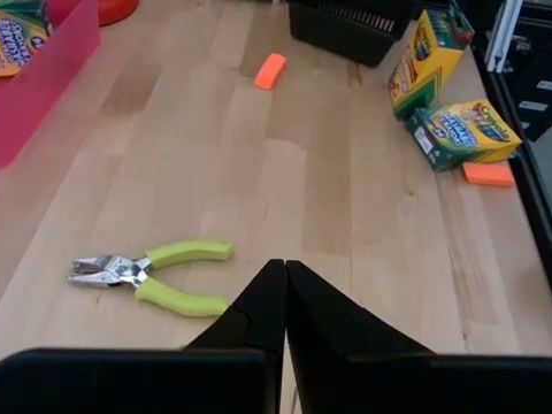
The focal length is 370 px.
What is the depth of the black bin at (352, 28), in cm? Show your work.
True span ~ 14.6 cm
Edge pixels: (291, 33), (403, 33)
Span in the image = 403 - 291 = 112 px
Distance from the camera = focal length * true span / span in the image = 370 * 14.6 / 112 = 48.2 cm
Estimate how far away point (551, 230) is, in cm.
37.5
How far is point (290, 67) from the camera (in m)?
0.485
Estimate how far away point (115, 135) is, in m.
0.396
